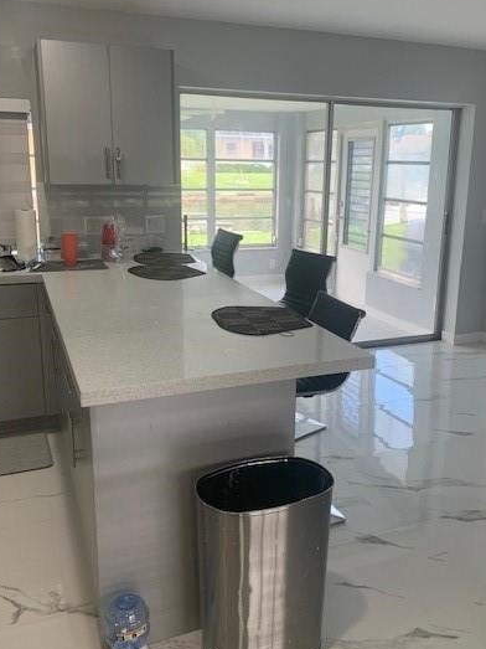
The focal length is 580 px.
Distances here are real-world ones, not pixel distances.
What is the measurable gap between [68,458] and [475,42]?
4150 mm

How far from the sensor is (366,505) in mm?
2748

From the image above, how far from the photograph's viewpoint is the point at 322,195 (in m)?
4.68

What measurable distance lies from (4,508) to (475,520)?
215 centimetres

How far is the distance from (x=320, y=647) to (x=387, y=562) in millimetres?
559

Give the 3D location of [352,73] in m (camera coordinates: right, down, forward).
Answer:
(0.82, -1.88, 4.27)

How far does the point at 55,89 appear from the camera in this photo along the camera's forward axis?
3319 mm

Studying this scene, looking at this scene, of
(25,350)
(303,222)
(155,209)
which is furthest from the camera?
(303,222)

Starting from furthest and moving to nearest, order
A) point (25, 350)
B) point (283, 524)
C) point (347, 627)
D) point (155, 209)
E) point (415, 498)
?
point (155, 209), point (25, 350), point (415, 498), point (347, 627), point (283, 524)

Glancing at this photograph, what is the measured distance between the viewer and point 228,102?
419 centimetres

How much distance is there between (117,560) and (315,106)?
12.2 feet

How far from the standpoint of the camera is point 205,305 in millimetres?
2479

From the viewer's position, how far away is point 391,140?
5.13 meters

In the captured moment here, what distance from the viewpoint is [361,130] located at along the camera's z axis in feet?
16.4

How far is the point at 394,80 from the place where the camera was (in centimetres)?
441

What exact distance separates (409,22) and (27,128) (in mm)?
2593

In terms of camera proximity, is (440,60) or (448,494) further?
(440,60)

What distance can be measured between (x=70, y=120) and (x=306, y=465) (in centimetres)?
255

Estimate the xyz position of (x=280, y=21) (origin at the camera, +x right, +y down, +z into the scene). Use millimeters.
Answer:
(252, -2023, 3794)

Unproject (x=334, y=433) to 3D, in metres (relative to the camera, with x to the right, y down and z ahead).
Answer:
(0.54, 0.65, 3.47)

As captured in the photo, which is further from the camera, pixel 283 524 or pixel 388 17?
pixel 388 17

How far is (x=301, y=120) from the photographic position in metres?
4.60

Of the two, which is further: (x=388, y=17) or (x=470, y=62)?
(x=470, y=62)
